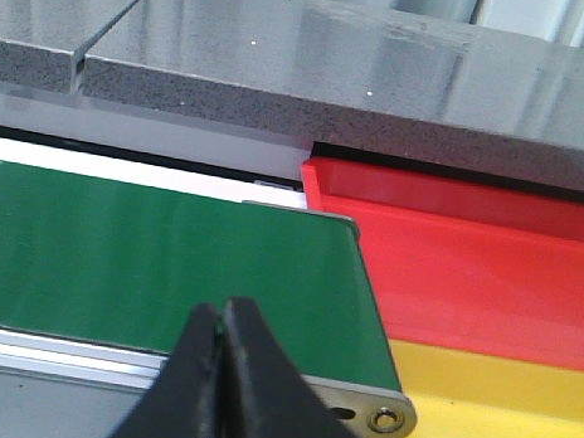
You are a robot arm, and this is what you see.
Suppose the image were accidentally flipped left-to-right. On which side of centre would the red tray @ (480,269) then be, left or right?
left
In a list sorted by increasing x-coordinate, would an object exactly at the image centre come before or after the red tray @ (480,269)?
before
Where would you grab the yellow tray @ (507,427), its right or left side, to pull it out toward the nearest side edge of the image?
right
